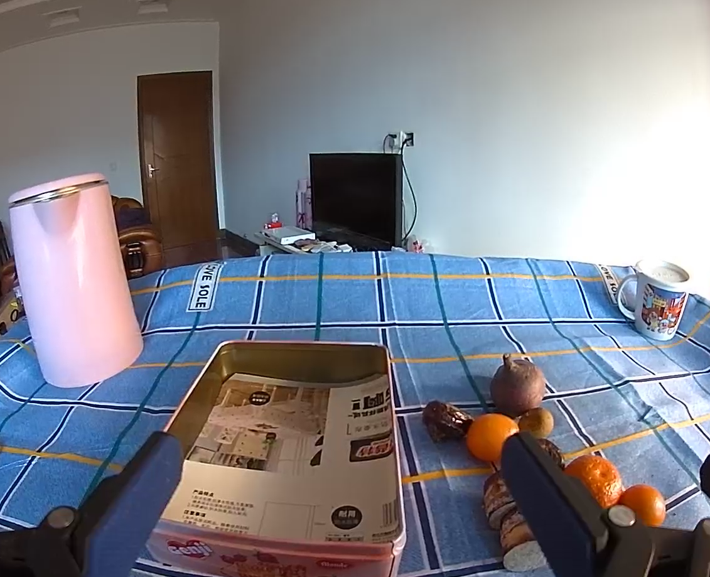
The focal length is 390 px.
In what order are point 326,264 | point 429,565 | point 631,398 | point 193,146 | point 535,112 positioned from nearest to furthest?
1. point 429,565
2. point 631,398
3. point 326,264
4. point 535,112
5. point 193,146

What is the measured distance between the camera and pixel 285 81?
2608mm

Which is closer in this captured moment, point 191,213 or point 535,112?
point 535,112

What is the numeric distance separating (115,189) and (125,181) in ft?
0.448

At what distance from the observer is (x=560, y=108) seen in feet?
3.711

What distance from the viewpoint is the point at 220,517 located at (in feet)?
0.650

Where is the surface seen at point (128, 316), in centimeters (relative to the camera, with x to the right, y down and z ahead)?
(-25.4, 2.7, 37.7)

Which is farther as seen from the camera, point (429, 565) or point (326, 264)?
point (326, 264)

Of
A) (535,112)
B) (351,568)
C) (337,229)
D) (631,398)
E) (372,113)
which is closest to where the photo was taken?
(351,568)

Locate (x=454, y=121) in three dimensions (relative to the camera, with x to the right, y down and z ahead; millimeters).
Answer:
(439, -740, 1540)

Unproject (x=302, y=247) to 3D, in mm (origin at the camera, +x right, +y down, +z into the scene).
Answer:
(-290, -230, 2133)

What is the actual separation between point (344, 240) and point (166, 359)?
5.747ft

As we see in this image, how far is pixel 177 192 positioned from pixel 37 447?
14.284 ft

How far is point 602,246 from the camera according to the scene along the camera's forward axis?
1.138 meters

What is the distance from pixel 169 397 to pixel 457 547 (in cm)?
27.5

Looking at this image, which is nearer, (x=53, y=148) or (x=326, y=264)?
(x=326, y=264)

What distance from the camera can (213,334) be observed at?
1.408ft

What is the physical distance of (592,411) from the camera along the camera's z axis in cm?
29.3

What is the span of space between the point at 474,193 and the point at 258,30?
269.2cm

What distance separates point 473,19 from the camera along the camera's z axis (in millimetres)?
1282

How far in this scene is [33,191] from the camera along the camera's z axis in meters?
0.261

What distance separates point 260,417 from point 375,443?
0.324 ft

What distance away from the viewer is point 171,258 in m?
3.693
